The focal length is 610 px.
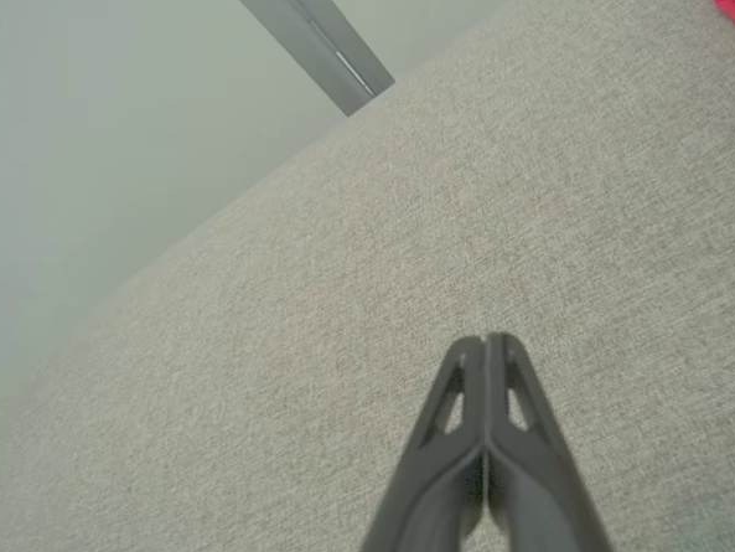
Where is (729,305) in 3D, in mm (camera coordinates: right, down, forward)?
(92, 7, 144)

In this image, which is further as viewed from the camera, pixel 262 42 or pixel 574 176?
pixel 262 42

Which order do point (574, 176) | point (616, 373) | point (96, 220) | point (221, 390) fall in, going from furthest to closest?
point (96, 220) → point (221, 390) → point (574, 176) → point (616, 373)

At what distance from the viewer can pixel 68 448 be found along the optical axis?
349 mm

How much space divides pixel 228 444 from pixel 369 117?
20.5cm

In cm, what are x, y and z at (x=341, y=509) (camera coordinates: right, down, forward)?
(-0.8, 7.2, 19.0)

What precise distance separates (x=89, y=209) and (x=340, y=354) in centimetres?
64.5

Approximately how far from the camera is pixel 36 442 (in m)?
0.389

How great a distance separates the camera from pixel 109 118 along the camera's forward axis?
28.02 inches

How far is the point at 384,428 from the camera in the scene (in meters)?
0.196

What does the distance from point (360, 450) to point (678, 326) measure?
10.5 centimetres

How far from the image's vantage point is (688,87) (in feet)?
0.631

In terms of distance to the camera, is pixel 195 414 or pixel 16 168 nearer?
pixel 195 414

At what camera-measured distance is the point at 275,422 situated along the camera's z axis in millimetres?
235

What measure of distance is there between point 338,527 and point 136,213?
0.675m

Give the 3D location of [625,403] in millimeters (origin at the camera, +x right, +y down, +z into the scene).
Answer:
(66, 33, 147)

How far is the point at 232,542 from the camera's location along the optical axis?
21.4cm

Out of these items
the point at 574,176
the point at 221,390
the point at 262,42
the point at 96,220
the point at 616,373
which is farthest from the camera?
the point at 96,220

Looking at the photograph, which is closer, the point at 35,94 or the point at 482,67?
the point at 482,67

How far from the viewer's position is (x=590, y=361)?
161 millimetres

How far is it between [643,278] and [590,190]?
0.043 metres

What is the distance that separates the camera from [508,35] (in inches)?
11.98

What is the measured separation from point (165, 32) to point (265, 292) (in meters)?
0.457
